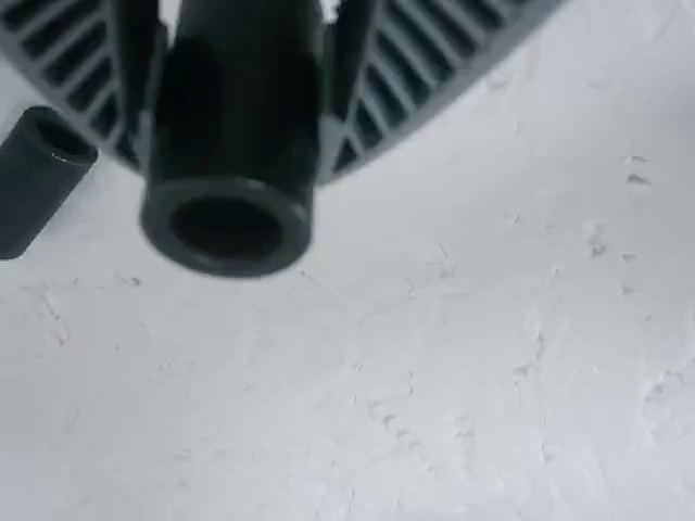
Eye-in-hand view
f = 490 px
Say the depth of the point at x=240, y=236.
a) 0.137 meters
b) 0.195 meters
c) 0.068 meters
d) 0.096 meters
Answer: c
